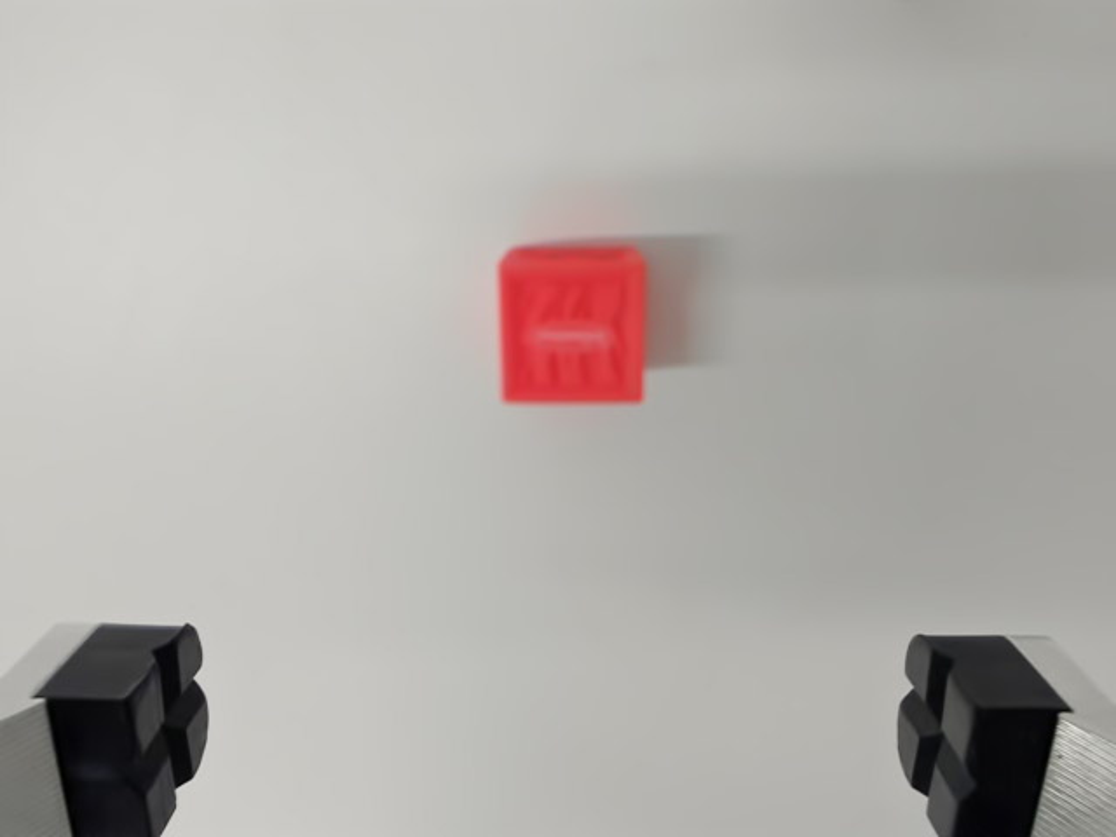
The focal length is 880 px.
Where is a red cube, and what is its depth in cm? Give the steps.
Location: (571, 300)
Endpoints: (503, 325), (644, 325)
Apparent size = 644 − 503 = 141 px
True size ≈ 5.2 cm
Depth = focal length × true size / apparent size = 880 × 5.2 / 141 = 32.5 cm
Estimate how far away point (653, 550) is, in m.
0.405
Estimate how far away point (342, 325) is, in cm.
37.7
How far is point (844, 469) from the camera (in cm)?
39.3
